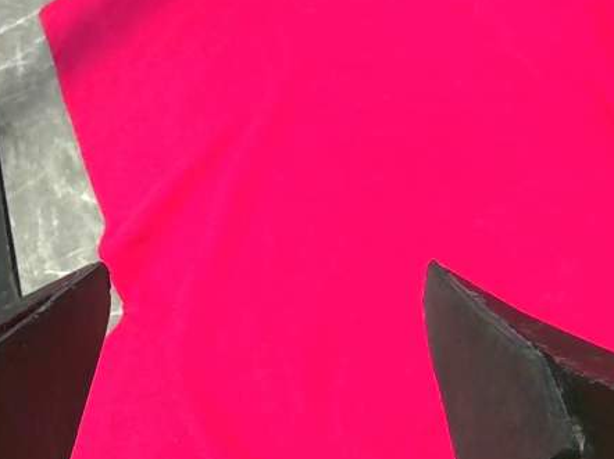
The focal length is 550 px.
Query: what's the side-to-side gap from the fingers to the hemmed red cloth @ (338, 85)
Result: 1.7 inches to the right or so.
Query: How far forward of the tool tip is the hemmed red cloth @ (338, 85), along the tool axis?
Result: About 9.9 inches, forward only.
